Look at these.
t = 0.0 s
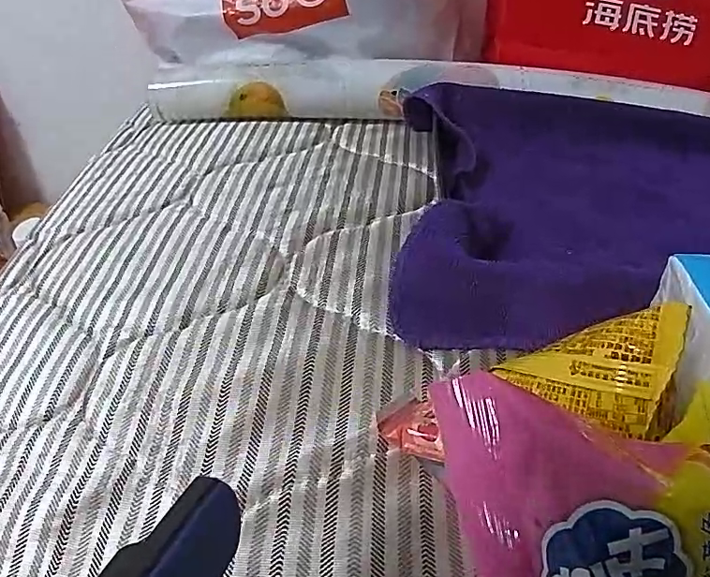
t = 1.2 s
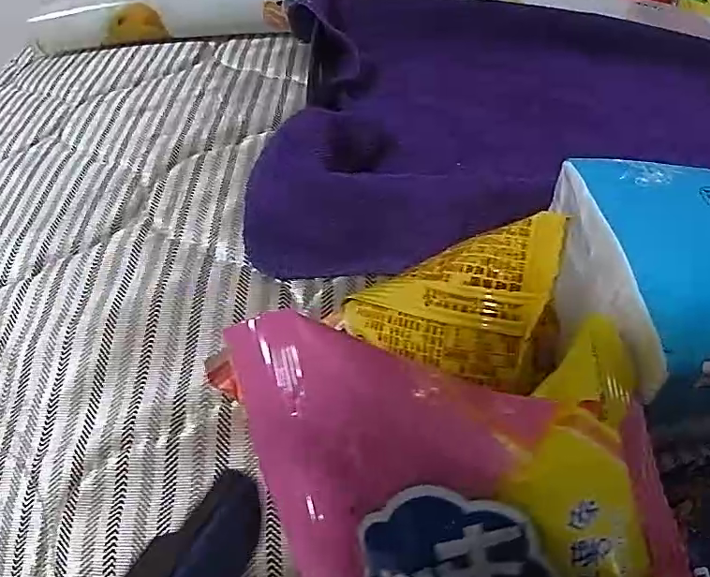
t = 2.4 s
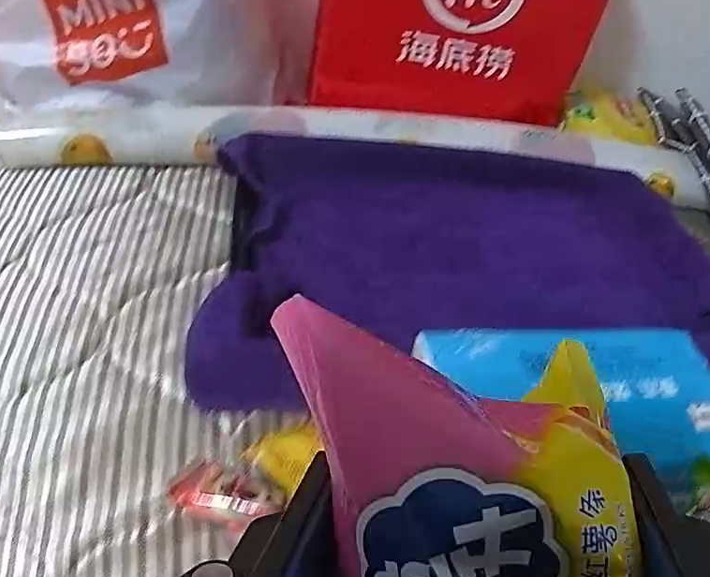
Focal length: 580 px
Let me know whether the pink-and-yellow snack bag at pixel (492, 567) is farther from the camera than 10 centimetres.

Nope

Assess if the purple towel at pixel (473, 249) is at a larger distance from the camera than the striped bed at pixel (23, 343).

Yep

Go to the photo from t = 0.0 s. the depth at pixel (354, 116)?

Looks like 40.1 centimetres.

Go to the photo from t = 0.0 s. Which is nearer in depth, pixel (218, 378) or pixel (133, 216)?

I'd say pixel (218, 378).

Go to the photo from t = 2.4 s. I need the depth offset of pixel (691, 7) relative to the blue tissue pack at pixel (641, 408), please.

About 28.8 centimetres further away.

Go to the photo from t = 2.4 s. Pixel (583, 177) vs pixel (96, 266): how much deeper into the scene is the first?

Estimated 11.2 centimetres.

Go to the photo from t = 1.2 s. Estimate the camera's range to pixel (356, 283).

I'd estimate 20.9 centimetres.

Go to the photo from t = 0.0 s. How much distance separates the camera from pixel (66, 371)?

Roughly 23.3 centimetres.

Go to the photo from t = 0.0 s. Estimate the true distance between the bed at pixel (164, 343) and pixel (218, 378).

About 3.7 centimetres.

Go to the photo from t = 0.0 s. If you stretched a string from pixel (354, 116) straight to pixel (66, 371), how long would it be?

Around 26.3 centimetres, point to point.

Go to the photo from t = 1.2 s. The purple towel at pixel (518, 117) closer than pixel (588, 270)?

Nope

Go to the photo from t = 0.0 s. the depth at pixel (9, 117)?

61.2 centimetres from the camera.

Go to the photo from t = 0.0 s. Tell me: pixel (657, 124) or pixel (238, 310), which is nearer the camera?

Pixel (238, 310) sits closer.

